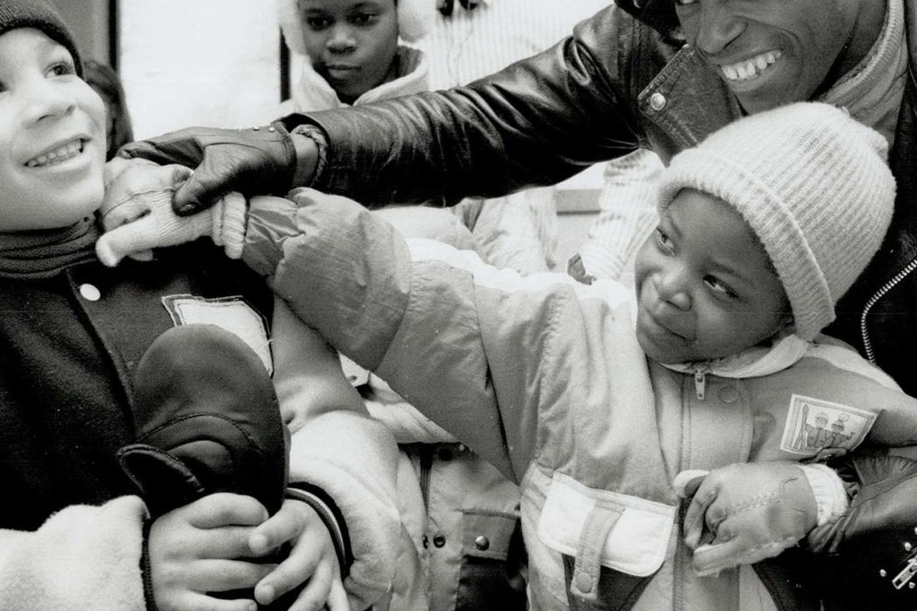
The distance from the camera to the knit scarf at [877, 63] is 4.7 feet.
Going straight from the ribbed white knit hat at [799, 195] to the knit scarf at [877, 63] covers 0.7 feet.
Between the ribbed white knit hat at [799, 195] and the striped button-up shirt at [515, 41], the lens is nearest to the ribbed white knit hat.
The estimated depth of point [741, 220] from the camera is 4.4 feet.
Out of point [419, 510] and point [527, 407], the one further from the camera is point [419, 510].
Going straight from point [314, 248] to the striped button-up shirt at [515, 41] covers 1.9 feet.
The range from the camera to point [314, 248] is 4.3 feet.
